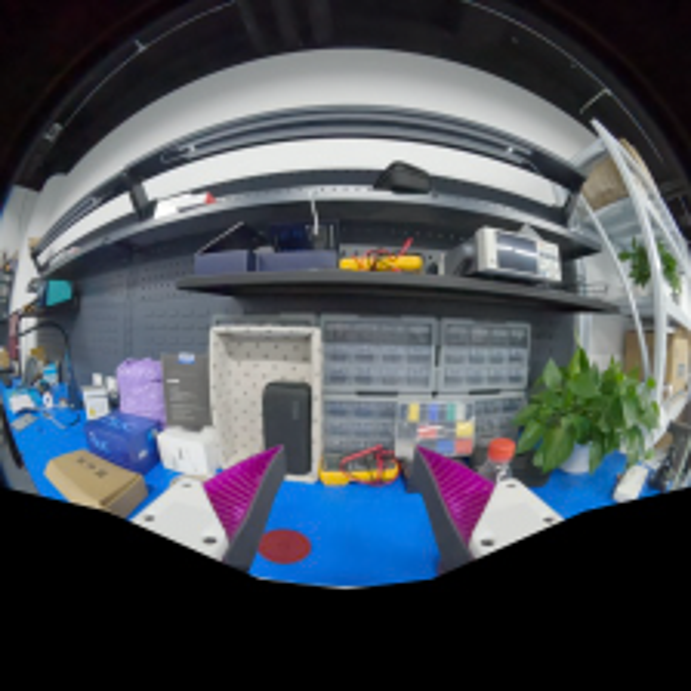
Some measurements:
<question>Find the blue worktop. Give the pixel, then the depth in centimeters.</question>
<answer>(356,532), 38.6cm</answer>
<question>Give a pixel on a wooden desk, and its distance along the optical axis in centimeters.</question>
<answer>not in view</answer>
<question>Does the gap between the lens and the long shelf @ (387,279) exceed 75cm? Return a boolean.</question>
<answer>false</answer>
